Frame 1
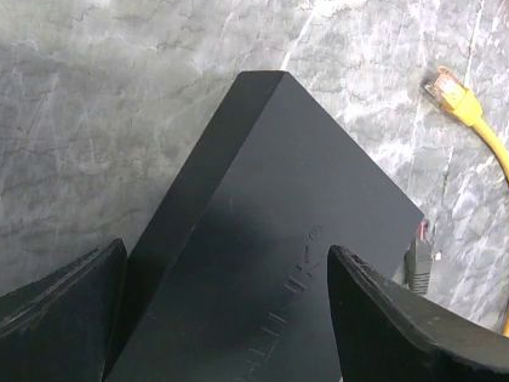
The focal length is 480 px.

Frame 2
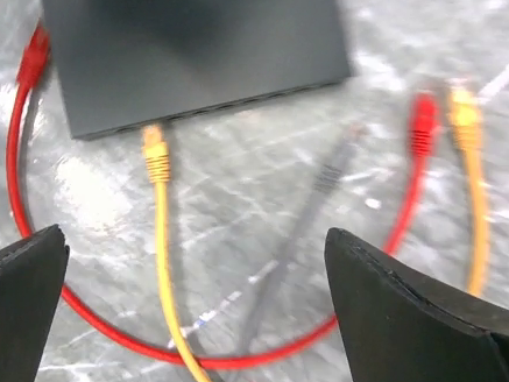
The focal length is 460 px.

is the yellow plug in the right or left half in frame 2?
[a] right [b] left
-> [b] left
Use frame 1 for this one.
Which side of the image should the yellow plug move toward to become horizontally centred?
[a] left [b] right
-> [a] left
